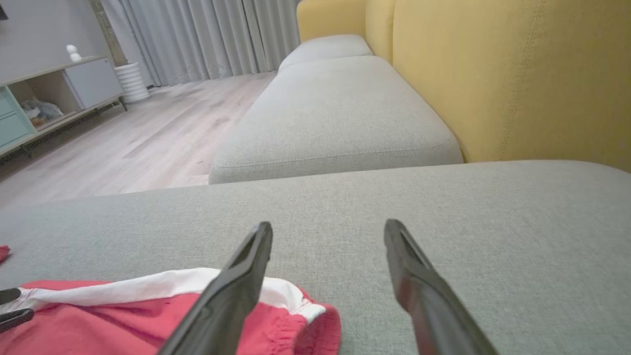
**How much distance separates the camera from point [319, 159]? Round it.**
Depth: 0.57 metres.

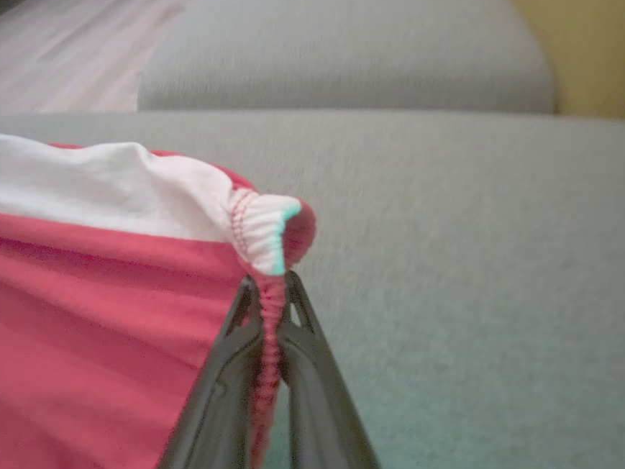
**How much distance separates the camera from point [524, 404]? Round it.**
Depth: 0.15 metres.

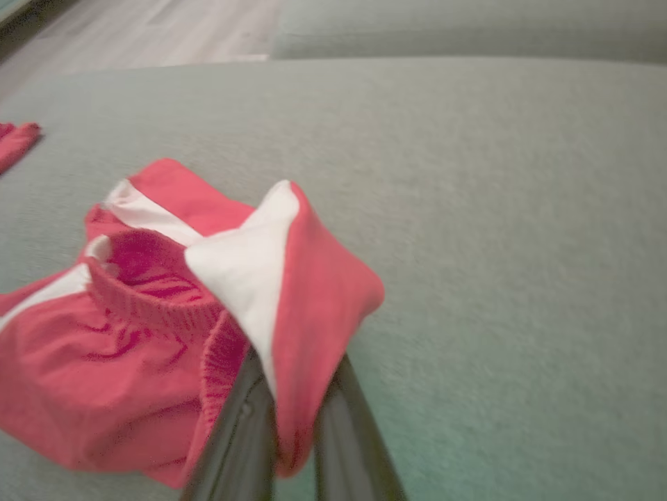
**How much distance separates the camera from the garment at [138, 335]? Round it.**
Depth: 0.14 metres.

